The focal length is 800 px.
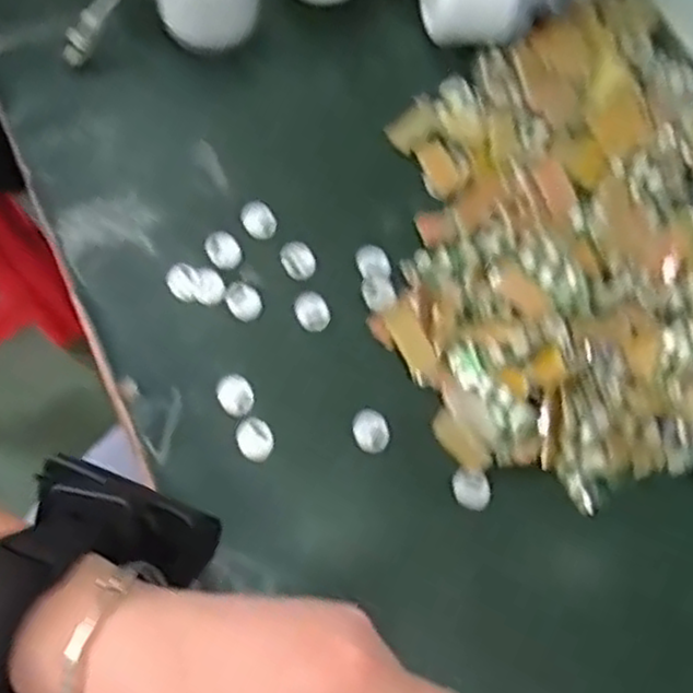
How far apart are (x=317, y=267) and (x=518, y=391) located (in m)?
0.125

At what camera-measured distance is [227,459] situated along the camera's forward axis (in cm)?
38.2

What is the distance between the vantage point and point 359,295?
430 millimetres

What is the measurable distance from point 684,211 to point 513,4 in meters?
0.155

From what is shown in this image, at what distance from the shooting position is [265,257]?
0.433 m

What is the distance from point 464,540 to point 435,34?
307 millimetres

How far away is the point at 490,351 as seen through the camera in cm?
40.7

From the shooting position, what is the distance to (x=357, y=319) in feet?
1.390

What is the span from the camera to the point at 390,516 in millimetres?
381

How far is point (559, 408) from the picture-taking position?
393 millimetres

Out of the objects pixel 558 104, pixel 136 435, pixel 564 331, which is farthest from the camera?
pixel 558 104

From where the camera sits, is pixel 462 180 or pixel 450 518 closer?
pixel 450 518

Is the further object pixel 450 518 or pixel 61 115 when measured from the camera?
pixel 61 115

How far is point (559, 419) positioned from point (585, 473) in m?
0.028

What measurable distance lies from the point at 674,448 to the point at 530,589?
10.2 cm

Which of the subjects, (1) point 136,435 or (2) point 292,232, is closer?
(1) point 136,435

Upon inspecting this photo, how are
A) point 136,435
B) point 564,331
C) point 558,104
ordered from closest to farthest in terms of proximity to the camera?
point 136,435 → point 564,331 → point 558,104

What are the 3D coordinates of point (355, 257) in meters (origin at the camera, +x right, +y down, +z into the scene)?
(0.005, -0.049, 0.439)

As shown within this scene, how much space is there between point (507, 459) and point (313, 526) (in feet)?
0.327

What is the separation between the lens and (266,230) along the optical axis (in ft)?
1.447

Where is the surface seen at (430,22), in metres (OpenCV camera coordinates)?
(0.051, -0.201, 0.501)

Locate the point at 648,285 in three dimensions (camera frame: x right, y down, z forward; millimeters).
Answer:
(162, -32, 441)

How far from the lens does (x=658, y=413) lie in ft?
1.330
